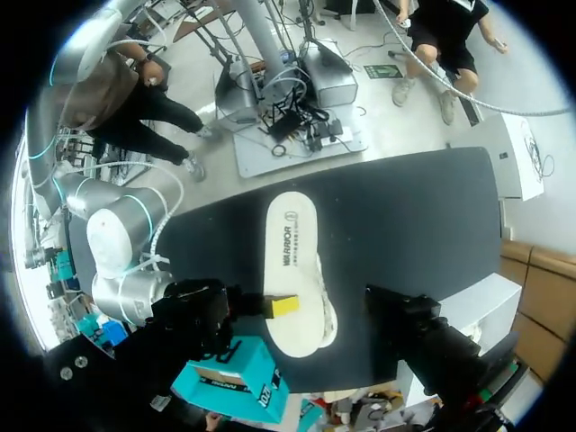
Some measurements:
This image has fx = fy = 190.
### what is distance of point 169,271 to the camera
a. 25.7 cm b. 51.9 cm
b. 51.9 cm

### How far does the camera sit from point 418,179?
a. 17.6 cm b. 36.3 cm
b. 36.3 cm

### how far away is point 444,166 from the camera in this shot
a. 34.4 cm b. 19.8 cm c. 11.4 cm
a. 34.4 cm

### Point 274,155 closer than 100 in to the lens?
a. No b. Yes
b. Yes

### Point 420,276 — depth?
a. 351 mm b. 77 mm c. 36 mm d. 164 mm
a. 351 mm

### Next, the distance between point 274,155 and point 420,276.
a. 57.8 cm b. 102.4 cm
b. 102.4 cm

